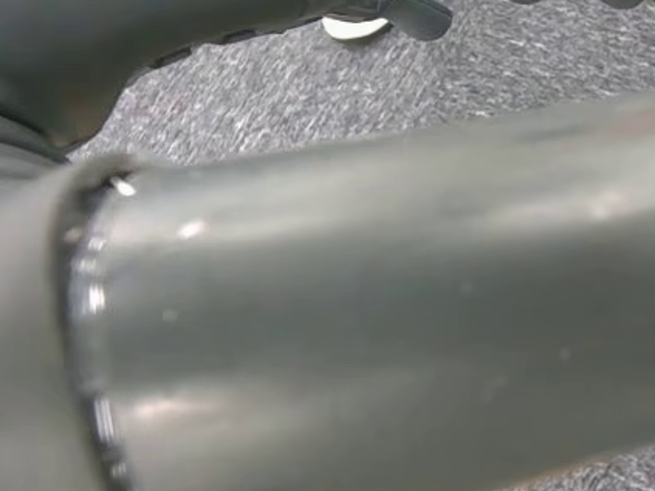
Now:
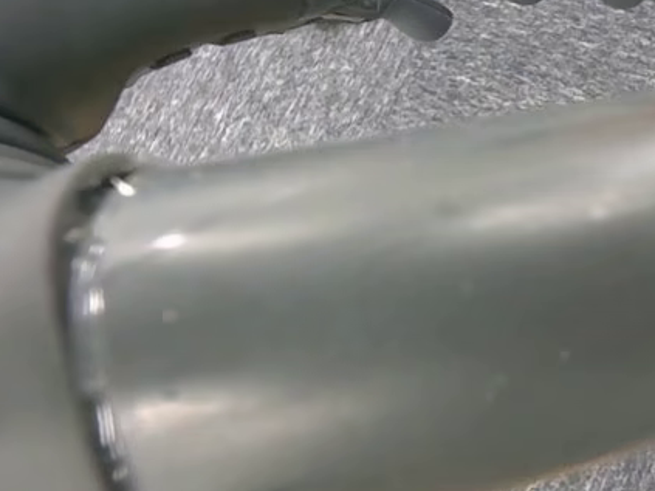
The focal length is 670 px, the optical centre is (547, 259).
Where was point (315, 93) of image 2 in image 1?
[335, 112]
